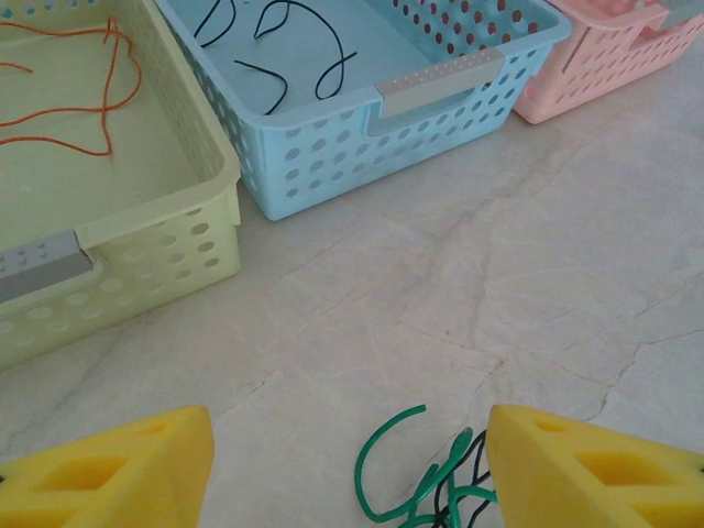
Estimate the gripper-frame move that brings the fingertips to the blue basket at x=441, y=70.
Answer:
Right 47 millimeters / up 66 millimeters / forward 166 millimeters
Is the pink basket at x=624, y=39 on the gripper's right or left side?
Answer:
Right
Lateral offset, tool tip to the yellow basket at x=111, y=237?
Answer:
Left 83 millimeters
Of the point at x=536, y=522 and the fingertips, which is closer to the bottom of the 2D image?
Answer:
The point at x=536, y=522
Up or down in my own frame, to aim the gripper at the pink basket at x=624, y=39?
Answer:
Up
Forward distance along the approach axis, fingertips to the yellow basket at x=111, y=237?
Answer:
73 millimeters
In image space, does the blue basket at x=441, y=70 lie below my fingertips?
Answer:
No
